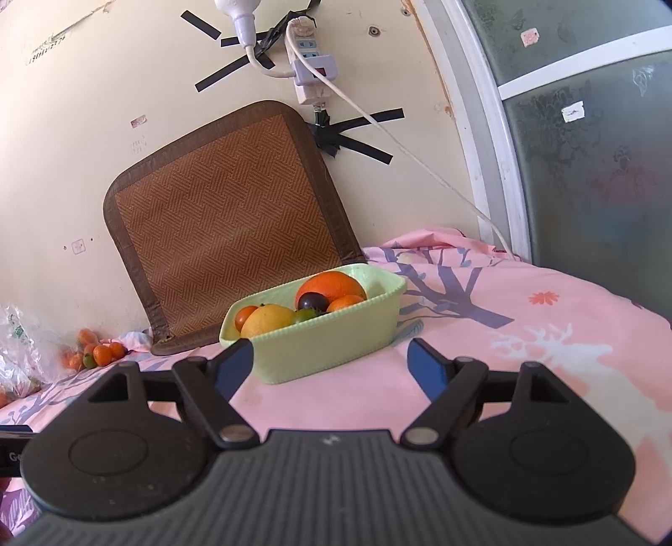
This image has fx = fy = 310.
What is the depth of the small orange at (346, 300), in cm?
25.5
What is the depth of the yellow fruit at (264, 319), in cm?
26.8
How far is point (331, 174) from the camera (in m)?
0.49
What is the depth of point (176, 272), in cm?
47.6
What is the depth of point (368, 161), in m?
0.50
